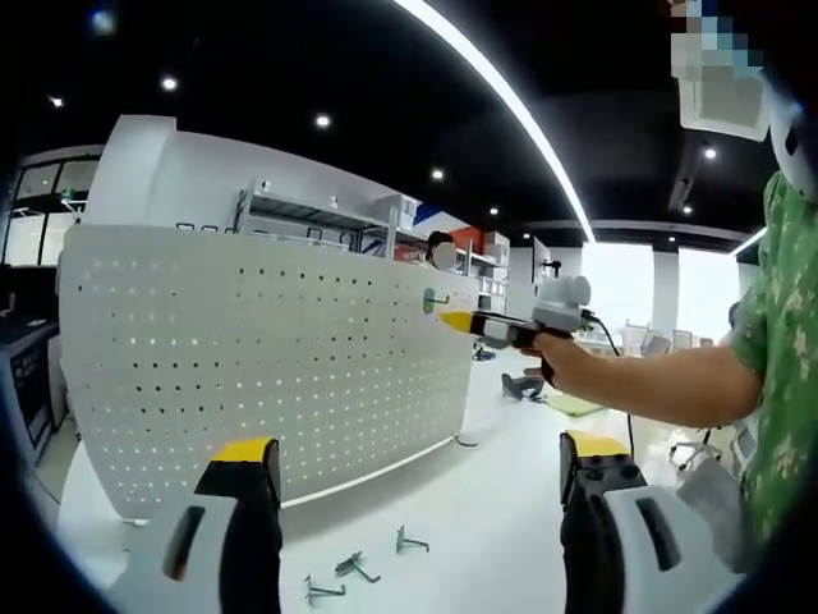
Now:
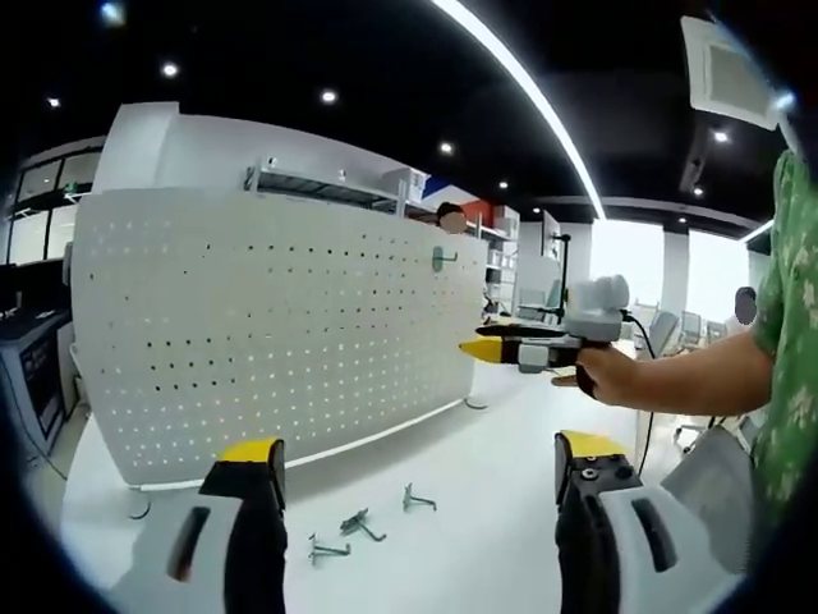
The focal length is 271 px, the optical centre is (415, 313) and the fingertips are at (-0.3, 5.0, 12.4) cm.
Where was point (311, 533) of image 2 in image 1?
[306, 575]
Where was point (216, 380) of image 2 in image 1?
[204, 406]
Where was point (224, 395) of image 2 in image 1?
[211, 422]
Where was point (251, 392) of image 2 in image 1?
[239, 419]
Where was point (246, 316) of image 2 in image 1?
[233, 346]
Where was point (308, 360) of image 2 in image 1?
[298, 388]
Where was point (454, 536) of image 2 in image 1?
[447, 576]
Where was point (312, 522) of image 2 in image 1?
[307, 564]
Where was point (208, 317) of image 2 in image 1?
[197, 342]
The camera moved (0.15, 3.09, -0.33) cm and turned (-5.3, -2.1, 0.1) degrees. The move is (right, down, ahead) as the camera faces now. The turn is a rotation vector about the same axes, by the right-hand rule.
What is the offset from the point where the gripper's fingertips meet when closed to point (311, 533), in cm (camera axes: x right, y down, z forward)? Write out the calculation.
In image 1: (306, 575)
Lens distortion: too large to triangulate
Depth by eye ~ 21.2 cm
Right of the camera ~ -11.7 cm
Down from the camera ~ 24.8 cm
From the fingertips = (right, down, depth) - fingertips = (-11.7, 24.8, 21.2) - (-0.3, 5.0, 12.4) = (-11.4, 19.8, 8.8) cm
Between the fingers? no
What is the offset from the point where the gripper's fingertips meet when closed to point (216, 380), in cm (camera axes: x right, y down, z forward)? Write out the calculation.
In image 1: (204, 406)
Lens distortion: too large to triangulate
Depth by eye ~ 24.4 cm
Right of the camera ~ -23.0 cm
Down from the camera ~ 7.7 cm
From the fingertips = (right, down, depth) - fingertips = (-23.0, 7.7, 24.4) - (-0.3, 5.0, 12.4) = (-22.7, 2.7, 12.0) cm
Between the fingers? no
